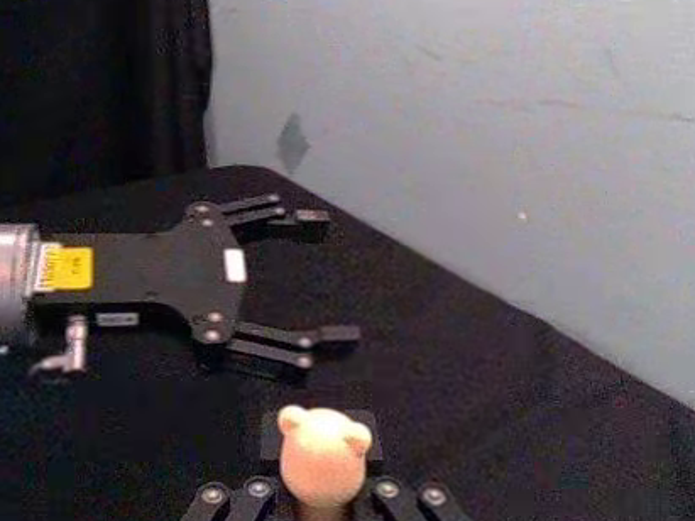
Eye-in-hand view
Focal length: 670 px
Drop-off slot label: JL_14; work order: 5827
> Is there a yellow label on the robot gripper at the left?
Yes, there is.
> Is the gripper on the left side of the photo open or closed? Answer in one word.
Open
> Depth of the spot at pixel (273, 58) from the viewer? I need it in centimetres.
77.2 centimeters
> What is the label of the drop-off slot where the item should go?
JL_14
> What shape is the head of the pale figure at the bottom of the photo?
Rounded, like a bear's head
